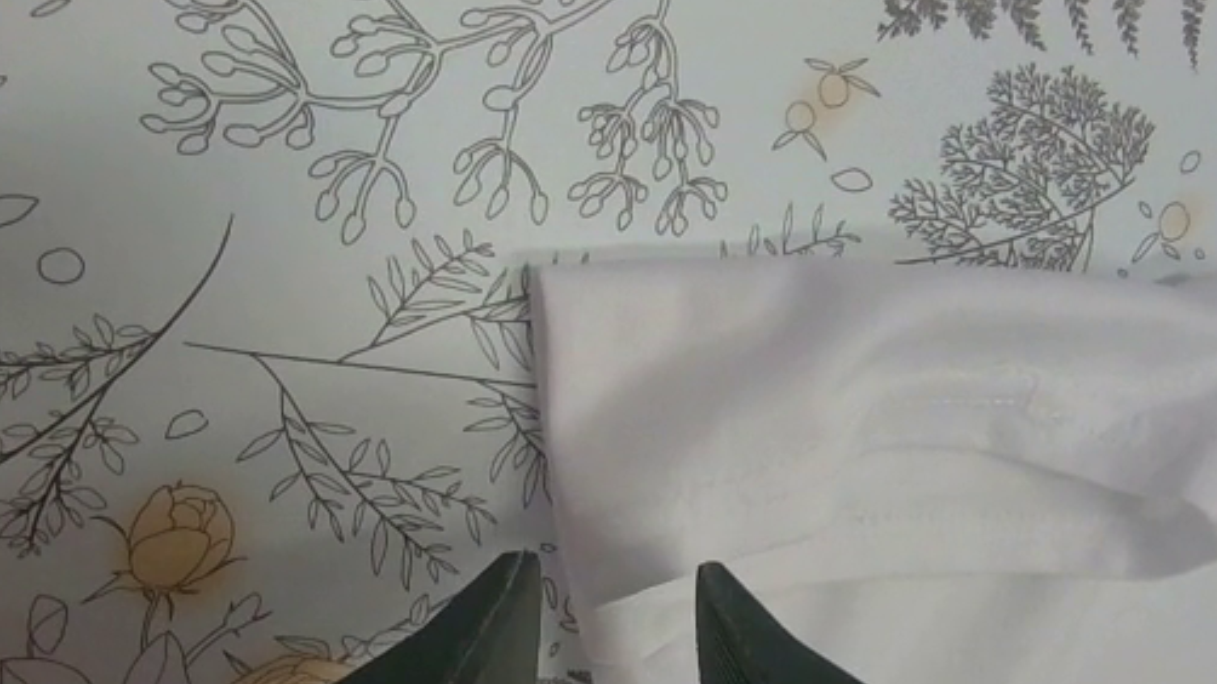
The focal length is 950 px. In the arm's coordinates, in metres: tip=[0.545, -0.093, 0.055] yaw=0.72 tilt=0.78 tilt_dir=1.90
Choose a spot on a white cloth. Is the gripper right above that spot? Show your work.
White cloth: pixel (1060, 508)
Where the gripper would land: (571, 547)
Offset right in the image ~ 0.111 m
Offset up in the image ~ -0.002 m
Image right, in the arm's axes = (cos(yaw), sin(yaw)) = (cos(0.72), sin(0.72)) = (0.752, 0.659)
Image up, in the arm's axes = (-sin(yaw), cos(yaw)) = (-0.659, 0.752)
Move = offset right * image right + offset up * image up = 0.111 * (0.752, 0.659) + (-0.002) * (-0.659, 0.752) = (0.085, 0.072) m
New position = tip + move = (0.545, -0.093) + (0.085, 0.072) = (0.630, -0.021) m
Distance to move = sqrt(0.085**2 + 0.072**2) = 0.111 m
Lined up (within 0.02 m)? 0.111 >= 0.02, so no
